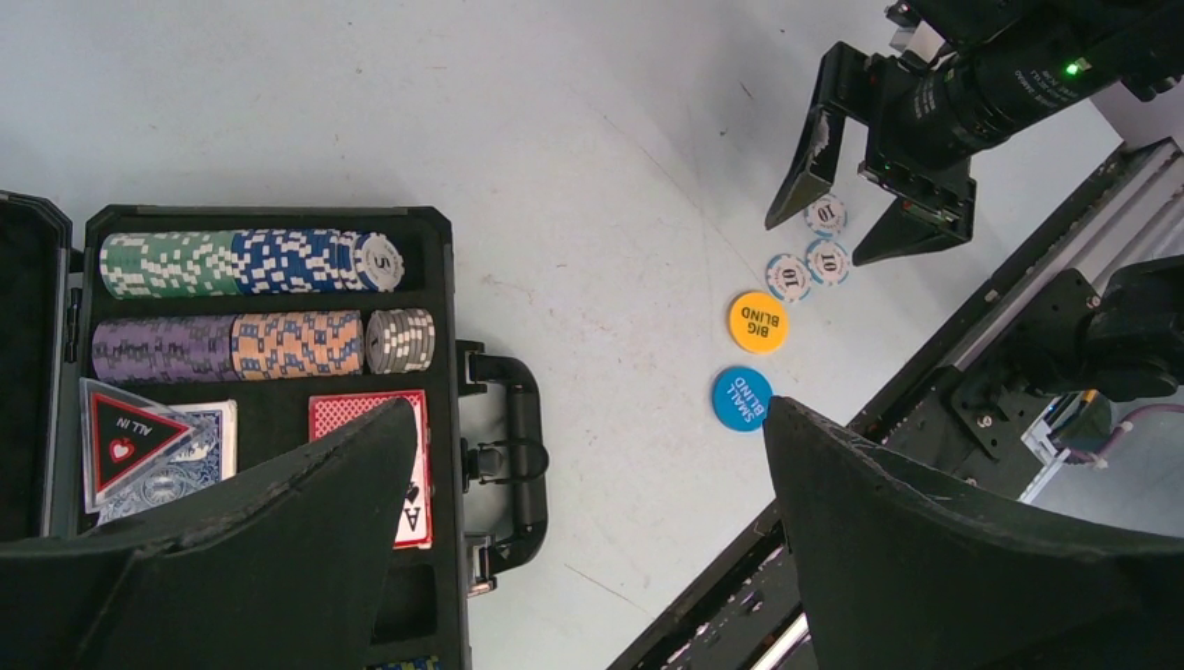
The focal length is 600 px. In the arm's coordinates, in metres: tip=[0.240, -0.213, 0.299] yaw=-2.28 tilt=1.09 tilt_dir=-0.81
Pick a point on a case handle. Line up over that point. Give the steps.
Case handle: at (510, 447)
Where the gripper would land: (512, 441)
Error right in the picture ≈ -0.001 m
Error up in the picture ≈ -0.003 m
Picture right, in the arm's axes = (cos(yaw), sin(yaw)) = (cos(-2.28), sin(-2.28)) = (-0.651, -0.759)
Picture up, in the arm's axes = (-sin(yaw), cos(yaw)) = (0.759, -0.651)
Move = error right × picture right + error up × picture up = -0.001 × (-0.651, -0.759) + (-0.003) × (0.759, -0.651) = (-0.002, 0.003) m
Goal = tip + move = (0.240, -0.213) + (-0.002, 0.003) = (0.238, -0.210) m
Distance to move = √((-0.002)² + 0.003²) = 0.004 m
Already lined up (within 0.02 m)? 0.004 < 0.02, so yes
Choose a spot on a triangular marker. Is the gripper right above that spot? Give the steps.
Triangular marker: at (123, 430)
Where the gripper would land: (512, 441)
Error right in the picture ≈ -0.210 m
Error up in the picture ≈ 0.003 m
Picture right, in the arm's axes = (cos(yaw), sin(yaw)) = (cos(-2.28), sin(-2.28)) = (-0.651, -0.759)
Picture up, in the arm's axes = (-sin(yaw), cos(yaw)) = (0.759, -0.651)
Move = error right × picture right + error up × picture up = -0.210 × (-0.651, -0.759) + 0.003 × (0.759, -0.651) = (0.139, 0.157) m
Goal = tip + move = (0.240, -0.213) + (0.139, 0.157) = (0.379, -0.056) m
Distance to move = √(0.139² + 0.157²) = 0.210 m
Lined up (within 0.02 m)? 0.210 ≥ 0.02, so no
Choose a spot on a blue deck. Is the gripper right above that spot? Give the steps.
Blue deck: at (196, 461)
Where the gripper would land: (512, 441)
Error right in the picture ≈ -0.178 m
Error up in the picture ≈ -0.013 m
Picture right, in the arm's axes = (cos(yaw), sin(yaw)) = (cos(-2.28), sin(-2.28)) = (-0.651, -0.759)
Picture up, in the arm's axes = (-sin(yaw), cos(yaw)) = (0.759, -0.651)
Move = error right × picture right + error up × picture up = -0.178 × (-0.651, -0.759) + (-0.013) × (0.759, -0.651) = (0.106, 0.144) m
Goal = tip + move = (0.240, -0.213) + (0.106, 0.144) = (0.346, -0.069) m
Distance to move = √(0.106² + 0.144²) = 0.179 m
Lined up (within 0.02 m)? 0.179 ≥ 0.02, so no
